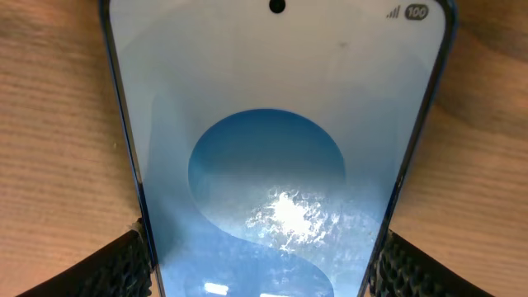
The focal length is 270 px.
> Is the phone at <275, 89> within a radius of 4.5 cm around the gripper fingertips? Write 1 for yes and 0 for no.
0
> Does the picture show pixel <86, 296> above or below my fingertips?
below
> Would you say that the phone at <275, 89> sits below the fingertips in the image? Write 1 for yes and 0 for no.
0
